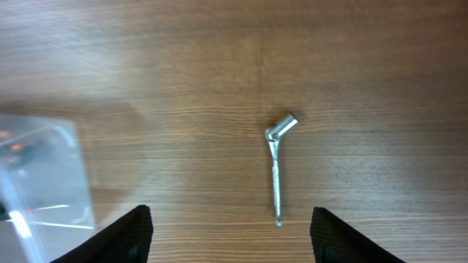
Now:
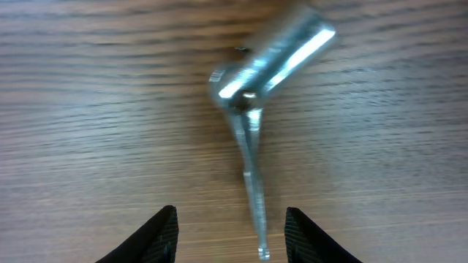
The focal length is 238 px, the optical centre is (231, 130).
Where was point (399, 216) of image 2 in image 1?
[349, 211]
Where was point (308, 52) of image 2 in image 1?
[292, 126]
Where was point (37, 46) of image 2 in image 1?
[216, 120]
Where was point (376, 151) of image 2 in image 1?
[324, 166]
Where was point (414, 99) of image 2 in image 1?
[331, 144]
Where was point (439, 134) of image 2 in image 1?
[346, 159]
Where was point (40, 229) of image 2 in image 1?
[168, 203]
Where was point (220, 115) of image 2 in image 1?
[264, 146]
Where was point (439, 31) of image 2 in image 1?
[330, 122]
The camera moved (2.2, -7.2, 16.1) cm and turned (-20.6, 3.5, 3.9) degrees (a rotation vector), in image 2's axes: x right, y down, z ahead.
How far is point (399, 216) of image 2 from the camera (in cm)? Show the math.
Match in image 1: (349, 211)
Lens distortion: small
Corrected for the turn = (349, 211) rotated by (20.6, -3.5, -3.9) degrees = (328, 115)
Disparity in y = 115 - 216 = -101 px
Pixels from centre = 115 - 130 = -15 px
Depth = (focal length * move down - pixels from centre * move ahead) / disparity = (238 * (-7.2) - (-15) * 16.1) / (-101) = (-1713.6 - (-241.5)) / (-101) = -1472.1 / (-101) = 14.6 cm
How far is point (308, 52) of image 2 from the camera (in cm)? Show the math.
Match in image 1: (292, 126)
Lens distortion: small
Corrected for the turn = (292, 126) rotated by (20.6, -3.5, -3.9) degrees = (277, 33)
Disparity in x = 277 - 308 = -31 px
Pixels from centre = 277 - 231 = 46 px
Depth = (focal length * move right - pixels from centre * move ahead) / disparity = (238 * 2.2 - 46 * 16.1) / (-31) = (523.6 - 740.6) / (-31) = -217 / (-31) = 7.0 cm
